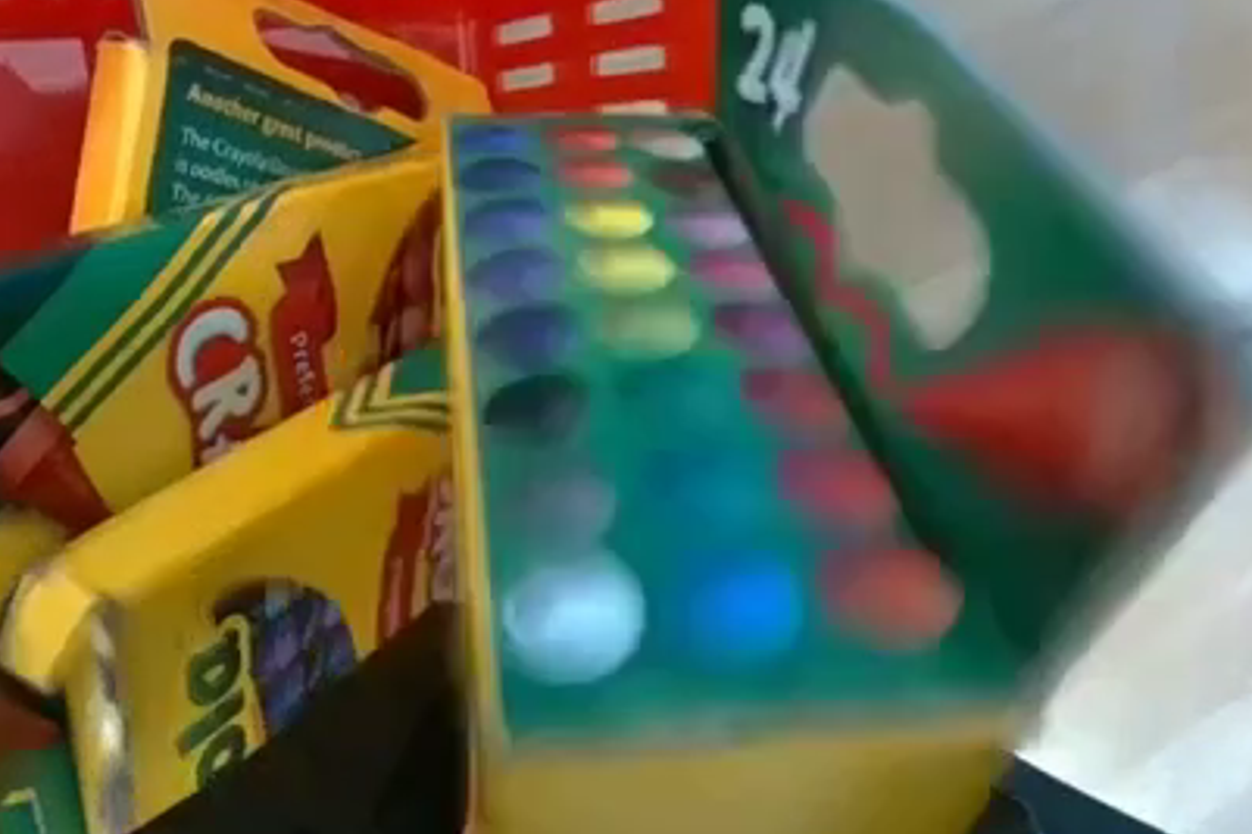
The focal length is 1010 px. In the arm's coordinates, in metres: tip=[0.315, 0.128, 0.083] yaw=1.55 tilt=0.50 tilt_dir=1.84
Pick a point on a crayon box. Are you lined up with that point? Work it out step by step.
Crayon box: at (1, 398)
Where the gripper would land: (344, 494)
Offset right in the picture ≈ -0.056 m
Offset up in the picture ≈ 0.029 m
Picture right, in the arm's axes = (cos(yaw), sin(yaw)) = (cos(1.55), sin(1.55)) = (0.021, 1.000)
Picture up, in the arm's axes = (-sin(yaw), cos(yaw)) = (-1.000, 0.021)
Move = offset right × picture right + offset up × picture up = -0.056 × (0.021, 1.000) + 0.029 × (-1.000, 0.021) = (-0.030, -0.055) m
New position = tip + move = (0.315, 0.128) + (-0.030, -0.055) = (0.285, 0.073) m
Length of the move = √((-0.030)² + (-0.055)²) = 0.063 m
Lined up (within 0.02 m)? 0.063 ≥ 0.02, so no
